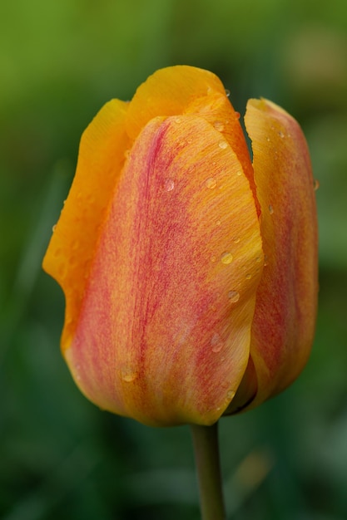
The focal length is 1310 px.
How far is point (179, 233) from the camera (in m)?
0.233
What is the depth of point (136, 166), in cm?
24.3
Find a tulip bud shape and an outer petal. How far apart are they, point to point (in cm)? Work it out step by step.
Tulip bud shape: at (188, 252), depth ≈ 23.2 cm
Outer petal: at (171, 281), depth ≈ 23.4 cm
Difference in the image plane ≈ 0.6 cm
Depth difference = 23.4 - 23.2 = 0.2 cm
Distance = √(difference in the image plane² + depth difference²) = √(0.6² + 0.2²) = 0.6 cm
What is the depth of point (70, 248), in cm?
25.5
